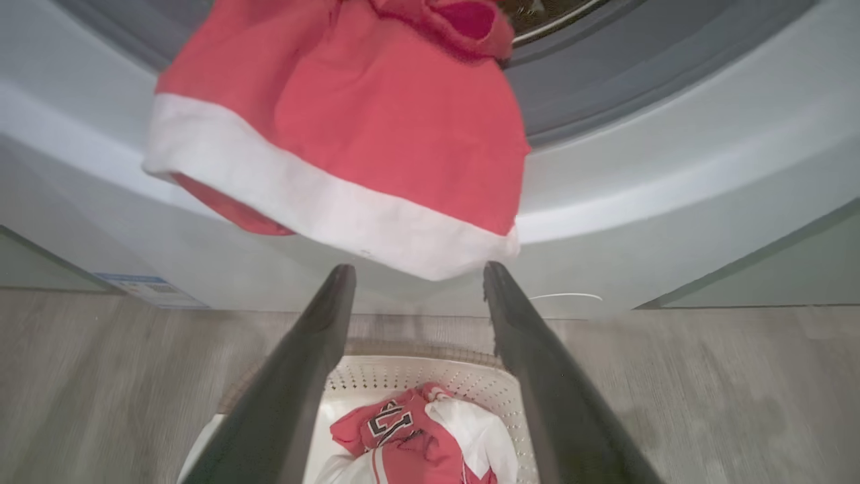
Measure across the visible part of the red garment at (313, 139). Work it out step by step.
Physical size: about 15.6 cm
Endpoints: (151, 139), (525, 139)
Size in the image = 525 - 151 = 374 px
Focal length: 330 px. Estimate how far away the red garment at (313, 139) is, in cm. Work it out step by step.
Distance = focal length * physical size / size in the image = 330 * 15.6 / 374 = 13.8 cm
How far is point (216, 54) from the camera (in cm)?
12.7
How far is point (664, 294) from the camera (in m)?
0.368
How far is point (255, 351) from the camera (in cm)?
43.3
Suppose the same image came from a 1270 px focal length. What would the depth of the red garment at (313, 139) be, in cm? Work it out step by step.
Distance = focal length * physical size / size in the image = 1270 * 15.6 / 374 = 53.0 cm
